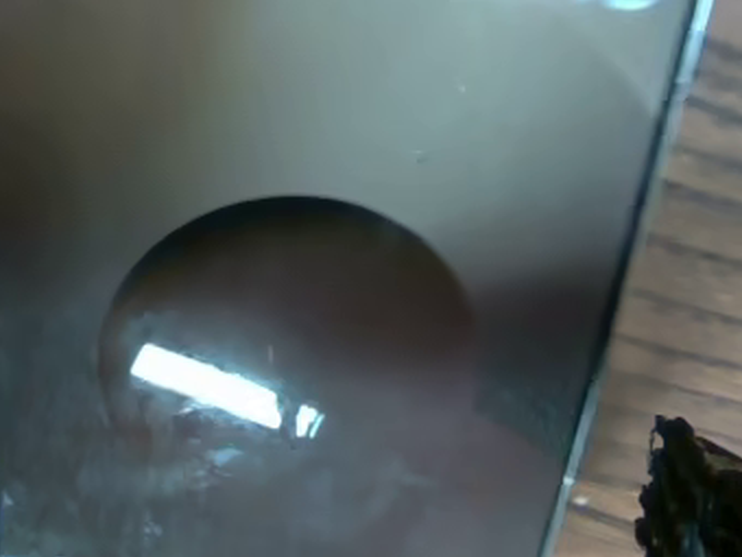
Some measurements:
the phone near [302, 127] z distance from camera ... 0.086 meters.
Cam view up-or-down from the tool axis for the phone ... Up.
